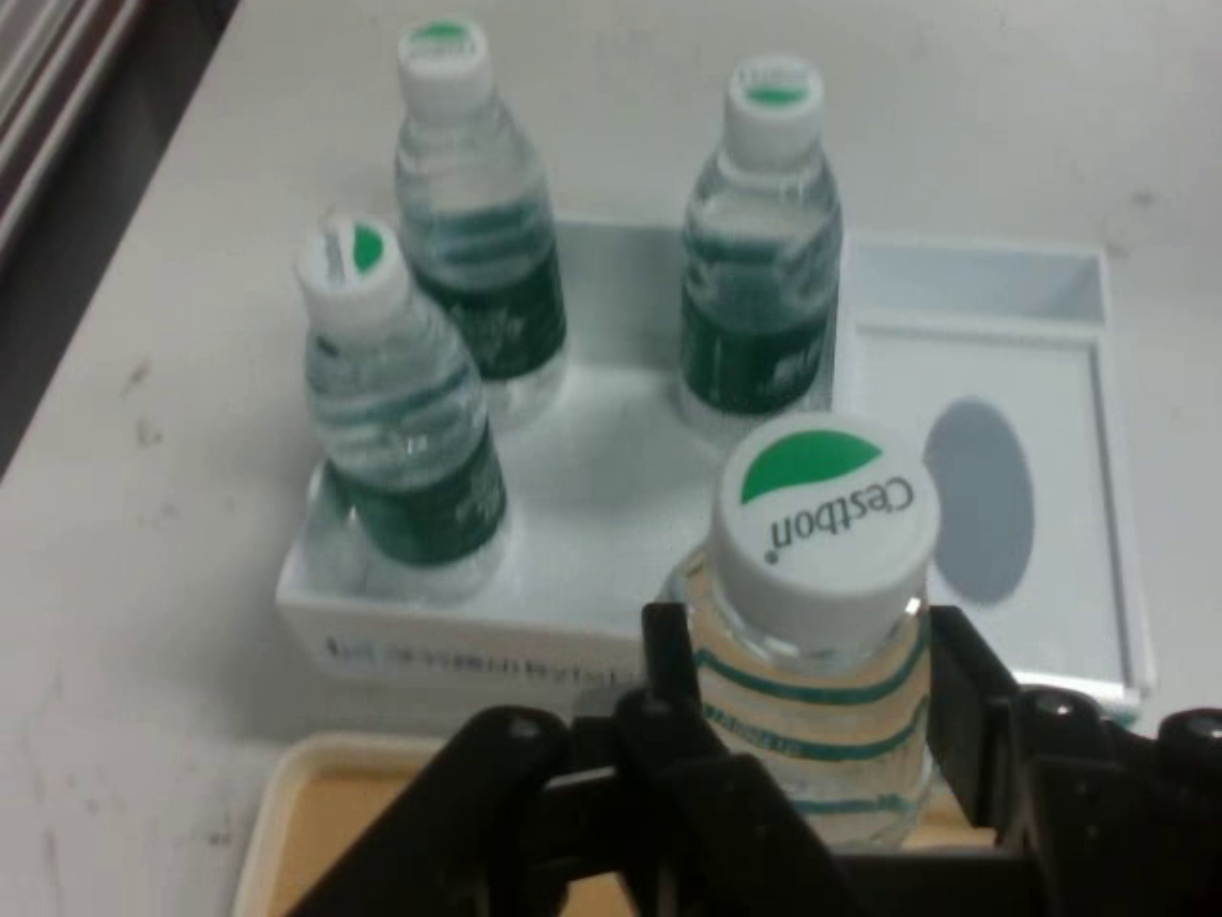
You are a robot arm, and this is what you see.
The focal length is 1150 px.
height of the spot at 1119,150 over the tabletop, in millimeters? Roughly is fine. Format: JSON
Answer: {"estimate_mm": 0}
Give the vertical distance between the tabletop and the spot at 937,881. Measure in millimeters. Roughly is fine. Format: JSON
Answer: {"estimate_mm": 330}
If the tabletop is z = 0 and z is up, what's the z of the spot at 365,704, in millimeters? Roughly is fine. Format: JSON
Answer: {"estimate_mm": 0}
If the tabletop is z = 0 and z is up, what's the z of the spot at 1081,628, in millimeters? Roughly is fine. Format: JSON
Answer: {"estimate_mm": 72}
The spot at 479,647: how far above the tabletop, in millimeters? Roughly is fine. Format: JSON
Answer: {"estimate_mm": 56}
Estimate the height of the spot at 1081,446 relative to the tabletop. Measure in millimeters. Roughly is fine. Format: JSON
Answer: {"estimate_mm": 73}
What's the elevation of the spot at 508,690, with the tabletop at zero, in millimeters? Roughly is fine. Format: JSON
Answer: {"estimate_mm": 18}
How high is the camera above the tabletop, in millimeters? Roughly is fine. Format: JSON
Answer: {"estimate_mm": 442}
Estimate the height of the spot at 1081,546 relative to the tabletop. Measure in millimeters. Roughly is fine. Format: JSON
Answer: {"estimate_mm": 72}
